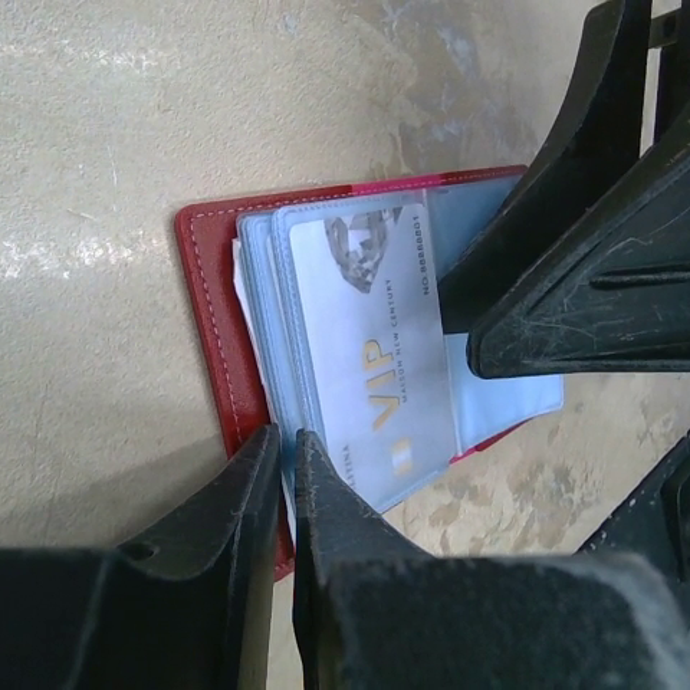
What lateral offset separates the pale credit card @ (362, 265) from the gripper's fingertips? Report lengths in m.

right by 0.022m

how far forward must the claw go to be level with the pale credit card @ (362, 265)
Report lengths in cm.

4.5cm

